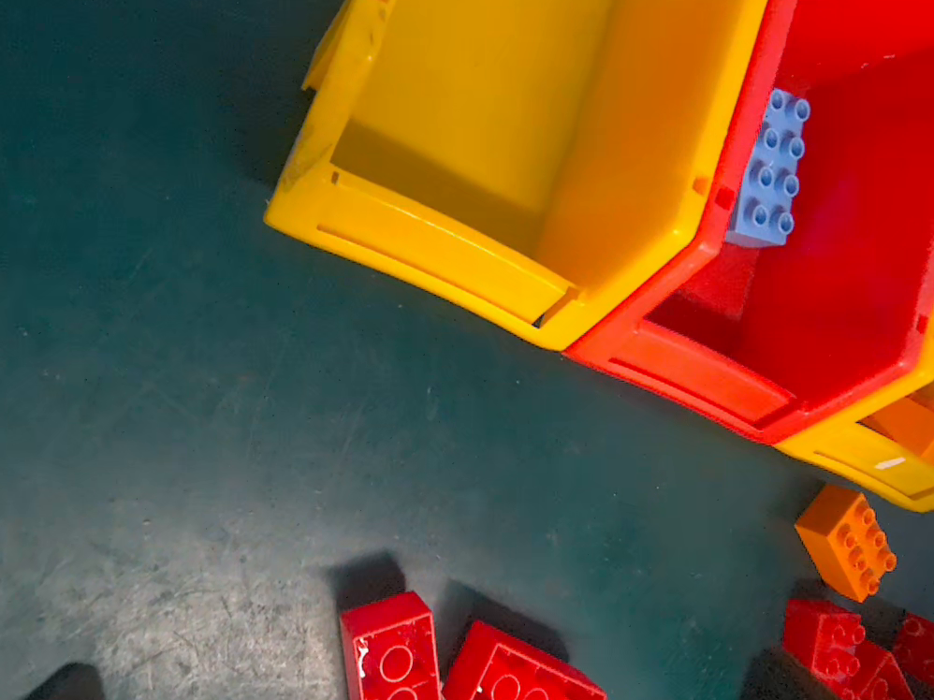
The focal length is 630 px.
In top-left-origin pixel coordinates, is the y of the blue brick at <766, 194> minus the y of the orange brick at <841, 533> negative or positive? negative
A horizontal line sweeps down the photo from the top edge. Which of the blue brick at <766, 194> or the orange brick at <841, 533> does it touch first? the blue brick
